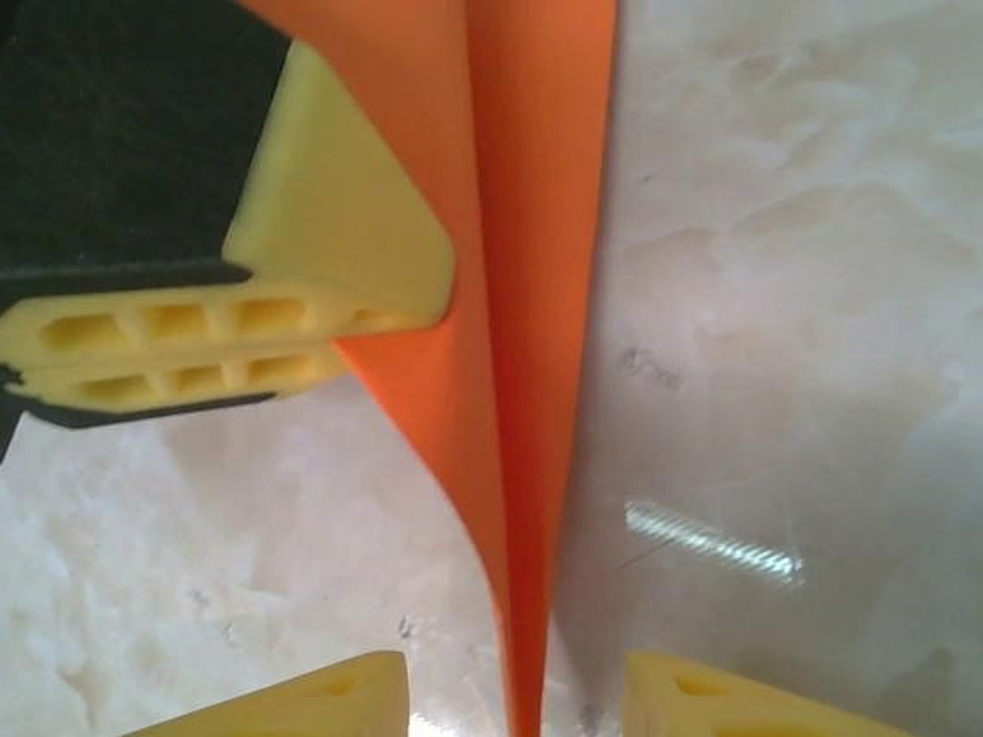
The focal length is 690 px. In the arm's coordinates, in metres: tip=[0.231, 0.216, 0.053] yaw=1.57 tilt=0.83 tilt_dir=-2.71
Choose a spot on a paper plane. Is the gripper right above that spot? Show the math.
Paper plane: pixel (530, 349)
Going straight down, the gripper lands at: (614, 666)
Error right in the picture ≈ -0.012 m
Error up in the picture ≈ 0.065 m
Picture right, in the arm's axes = (cos(yaw), sin(yaw)) = (cos(1.57), sin(1.57)) = (0.001, 1.000)
Picture up, in the arm's axes = (-sin(yaw), cos(yaw)) = (-1.000, 0.001)
Move = error right * picture right + error up * picture up = -0.012 * (0.001, 1.000) + 0.065 * (-1.000, 0.001) = (-0.065, -0.012) m
New position = tip + move = (0.231, 0.216) + (-0.065, -0.012) = (0.166, 0.204) m
Length of the move = sqrt((-0.065)^2 + (-0.012)^2) = 0.066 m
Lined up (within 0.02 m)? 0.066 >= 0.02, so no
